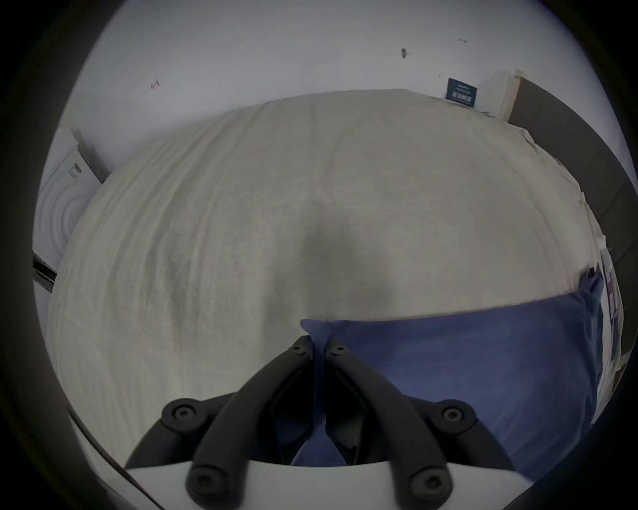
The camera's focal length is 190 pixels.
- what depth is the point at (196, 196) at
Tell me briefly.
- Its depth is about 233 mm.
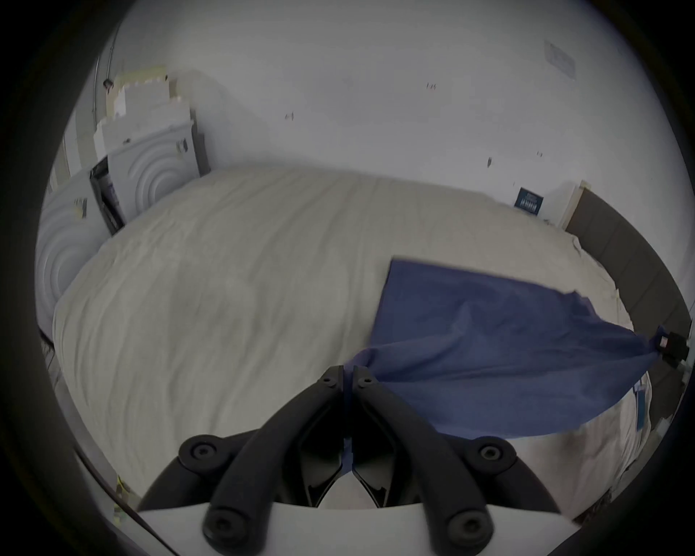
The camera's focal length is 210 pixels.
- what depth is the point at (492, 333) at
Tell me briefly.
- Its depth is about 247 mm.
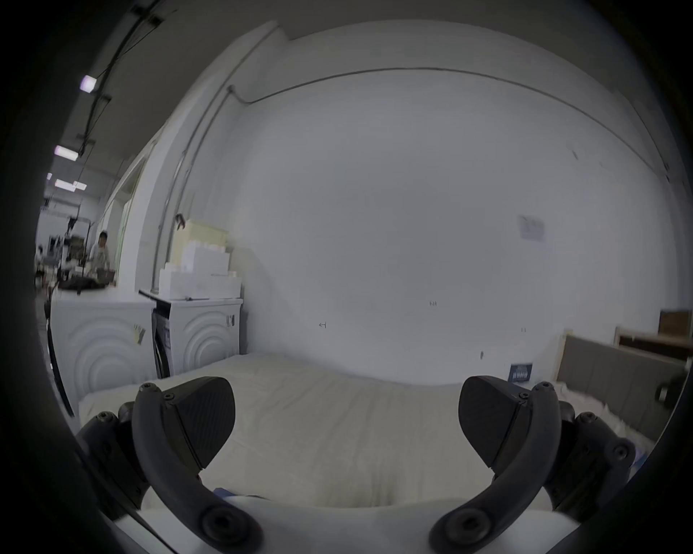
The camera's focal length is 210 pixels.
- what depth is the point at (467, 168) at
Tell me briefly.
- Its depth is about 1047 mm.
